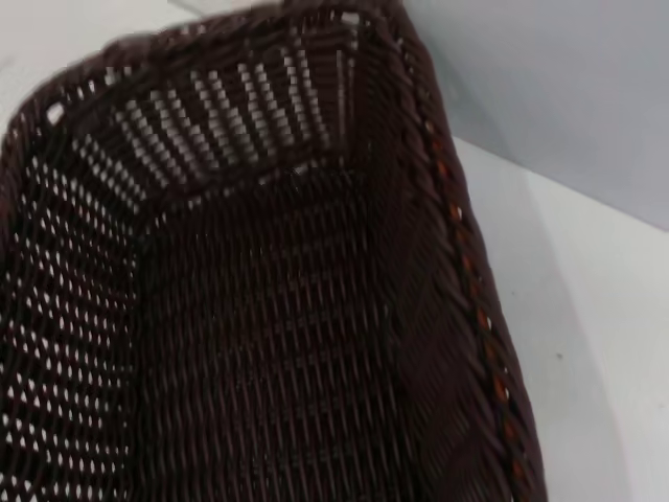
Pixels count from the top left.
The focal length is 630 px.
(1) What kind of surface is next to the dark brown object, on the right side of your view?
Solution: A white surface
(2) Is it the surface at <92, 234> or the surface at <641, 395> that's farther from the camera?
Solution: In this photo, of the surface at <92, 234> and the surface at <641, 395>, the more distant one is the surface at <92, 234>.
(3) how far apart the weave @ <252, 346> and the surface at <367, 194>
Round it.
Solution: A straight line from the weave @ <252, 346> to the surface at <367, 194> would be 12 centimetres long.
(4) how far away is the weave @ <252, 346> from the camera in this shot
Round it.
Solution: Seen from the camera, the weave @ <252, 346> lies at a depth of 39 centimetres.
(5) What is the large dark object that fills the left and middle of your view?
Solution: A woven basket
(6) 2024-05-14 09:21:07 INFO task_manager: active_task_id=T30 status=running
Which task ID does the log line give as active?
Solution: The active task ID is T30.
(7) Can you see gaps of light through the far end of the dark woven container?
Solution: Yes, you can.
